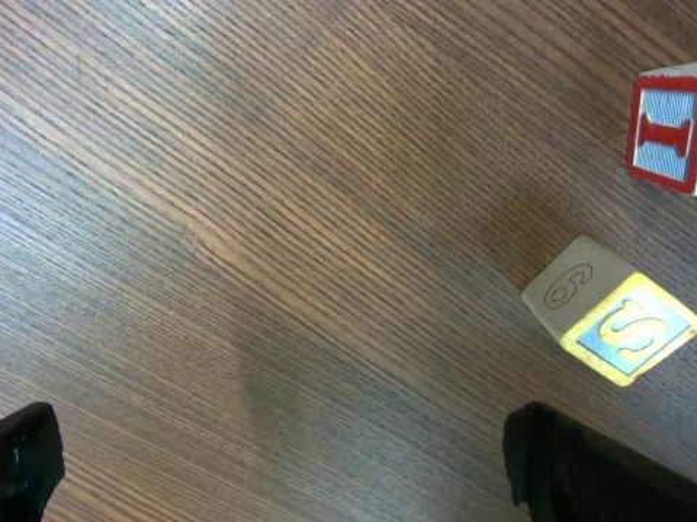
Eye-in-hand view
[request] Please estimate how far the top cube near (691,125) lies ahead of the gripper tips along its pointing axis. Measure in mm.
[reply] Something like 50 millimeters.
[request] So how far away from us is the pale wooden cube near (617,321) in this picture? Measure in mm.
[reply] 135 millimeters, roughly.
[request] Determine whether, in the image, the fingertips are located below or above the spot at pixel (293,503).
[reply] The fingertips appear above the spot at pixel (293,503) in the image.
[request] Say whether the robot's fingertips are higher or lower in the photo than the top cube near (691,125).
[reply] In the photo, the robot's fingertips appear lower than the top cube near (691,125).
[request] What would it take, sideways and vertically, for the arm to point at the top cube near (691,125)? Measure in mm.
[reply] Shift 102 millimeters right and 51 millimeters up.
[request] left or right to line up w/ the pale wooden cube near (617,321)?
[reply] It's right for the pale wooden cube near (617,321).
